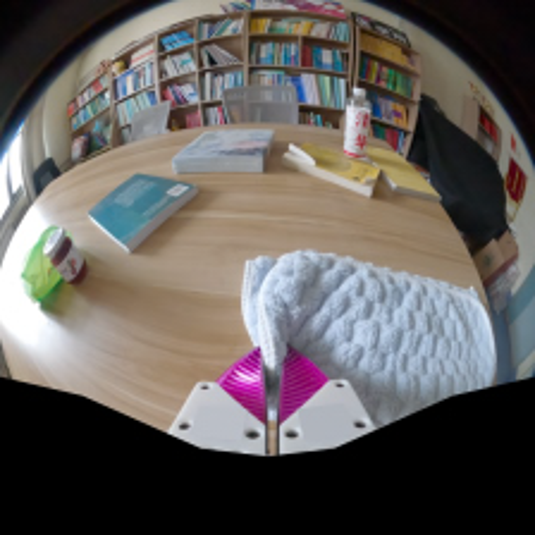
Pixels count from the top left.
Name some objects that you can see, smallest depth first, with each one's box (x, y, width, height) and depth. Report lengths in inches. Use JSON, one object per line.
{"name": "teal book", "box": [88, 174, 110, 79], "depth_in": 13.0}
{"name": "plastic bottle", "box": [344, 88, 29, 70], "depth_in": 13.5}
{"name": "yellow book", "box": [282, 143, 98, 55], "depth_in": 15.8}
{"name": "thick grey book", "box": [172, 129, 103, 45], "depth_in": 16.0}
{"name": "yellow book", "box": [365, 146, 74, 55], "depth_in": 16.5}
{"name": "grey chair", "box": [222, 86, 77, 38], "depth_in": 36.3}
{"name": "grey chair", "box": [129, 100, 41, 41], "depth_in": 51.1}
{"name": "wooden bookshelf", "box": [246, 10, 107, 119], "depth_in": 53.6}

